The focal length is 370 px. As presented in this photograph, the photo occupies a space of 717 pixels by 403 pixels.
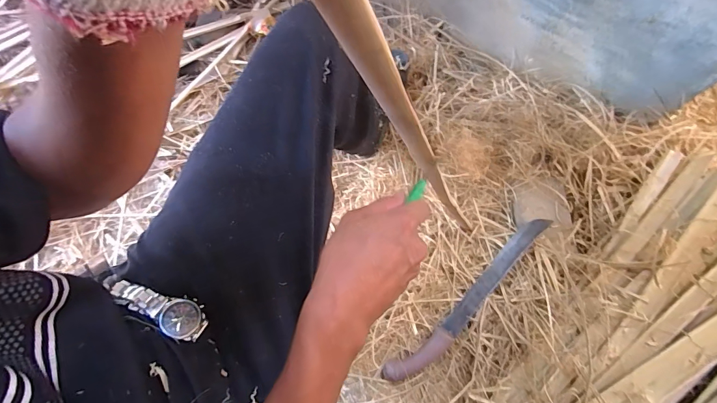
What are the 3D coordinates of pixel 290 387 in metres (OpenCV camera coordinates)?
(-0.043, 0.119, 0.234)

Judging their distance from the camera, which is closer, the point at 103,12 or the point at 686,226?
the point at 103,12

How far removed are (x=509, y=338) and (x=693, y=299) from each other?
0.283 metres

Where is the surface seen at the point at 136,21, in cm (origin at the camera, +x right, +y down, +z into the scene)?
(-6.6, -5.4, 10.9)

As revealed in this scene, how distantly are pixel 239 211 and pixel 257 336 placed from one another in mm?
123

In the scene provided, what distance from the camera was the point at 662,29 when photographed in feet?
2.083

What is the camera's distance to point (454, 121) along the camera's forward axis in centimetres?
82.6

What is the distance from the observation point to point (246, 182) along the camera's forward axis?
1.158 ft

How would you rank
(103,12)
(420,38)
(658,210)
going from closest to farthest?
(103,12), (658,210), (420,38)

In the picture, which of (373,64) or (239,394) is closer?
(373,64)

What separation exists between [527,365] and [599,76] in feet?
1.946

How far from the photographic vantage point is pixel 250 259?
359 mm

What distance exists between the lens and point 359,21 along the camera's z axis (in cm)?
17.0

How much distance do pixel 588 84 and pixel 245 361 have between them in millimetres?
839

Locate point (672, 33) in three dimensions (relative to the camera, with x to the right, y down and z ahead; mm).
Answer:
(538, -288, 630)

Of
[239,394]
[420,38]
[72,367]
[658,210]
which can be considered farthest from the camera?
[420,38]

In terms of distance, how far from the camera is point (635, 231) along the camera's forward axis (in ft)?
2.164

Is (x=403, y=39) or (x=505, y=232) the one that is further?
(x=403, y=39)

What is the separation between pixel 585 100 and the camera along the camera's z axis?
787 millimetres

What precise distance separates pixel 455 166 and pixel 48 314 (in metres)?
0.666

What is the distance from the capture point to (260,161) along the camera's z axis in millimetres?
351

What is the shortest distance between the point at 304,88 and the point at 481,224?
518 millimetres

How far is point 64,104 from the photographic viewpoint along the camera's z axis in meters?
0.162
